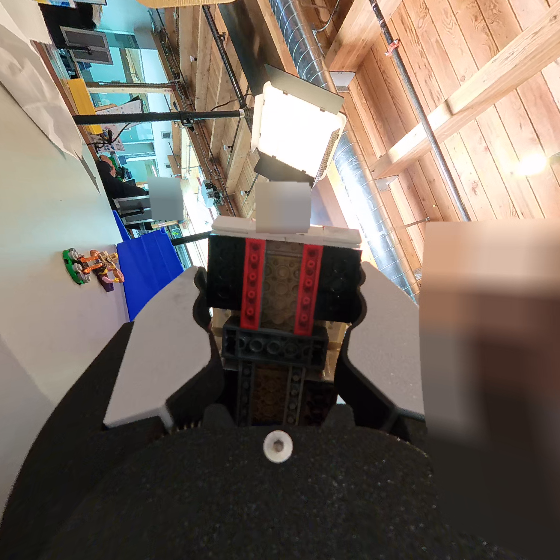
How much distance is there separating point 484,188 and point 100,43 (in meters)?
3.484

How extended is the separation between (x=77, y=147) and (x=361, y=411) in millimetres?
447

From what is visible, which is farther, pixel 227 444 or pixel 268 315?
pixel 268 315

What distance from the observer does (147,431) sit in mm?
55

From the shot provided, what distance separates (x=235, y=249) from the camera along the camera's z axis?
0.105 m

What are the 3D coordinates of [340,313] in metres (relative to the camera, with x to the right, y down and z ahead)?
(0.027, 0.015, 0.109)

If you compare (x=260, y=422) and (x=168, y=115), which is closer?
(x=260, y=422)

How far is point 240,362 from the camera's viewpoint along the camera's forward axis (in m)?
0.111

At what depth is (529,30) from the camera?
1.338 m

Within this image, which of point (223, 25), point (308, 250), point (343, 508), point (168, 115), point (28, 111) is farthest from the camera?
point (223, 25)

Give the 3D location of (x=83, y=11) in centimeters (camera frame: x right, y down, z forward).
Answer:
(-165.5, -225.9, 204.9)

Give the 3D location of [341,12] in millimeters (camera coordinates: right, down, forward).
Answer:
(661, -2895, 2644)

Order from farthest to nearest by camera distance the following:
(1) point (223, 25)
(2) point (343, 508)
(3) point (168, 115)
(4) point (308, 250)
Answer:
1. (1) point (223, 25)
2. (3) point (168, 115)
3. (4) point (308, 250)
4. (2) point (343, 508)

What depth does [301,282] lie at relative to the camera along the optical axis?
0.105 metres

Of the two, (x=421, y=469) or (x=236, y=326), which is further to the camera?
(x=236, y=326)

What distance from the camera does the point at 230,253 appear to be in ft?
0.345

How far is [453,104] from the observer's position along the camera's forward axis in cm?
171.9

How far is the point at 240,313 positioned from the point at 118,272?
10.37 inches

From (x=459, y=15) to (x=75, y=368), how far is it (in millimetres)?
3033

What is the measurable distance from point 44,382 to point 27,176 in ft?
0.548

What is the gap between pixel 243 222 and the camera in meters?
0.108

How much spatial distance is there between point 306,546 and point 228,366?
0.266ft

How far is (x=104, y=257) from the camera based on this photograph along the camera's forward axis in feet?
0.977
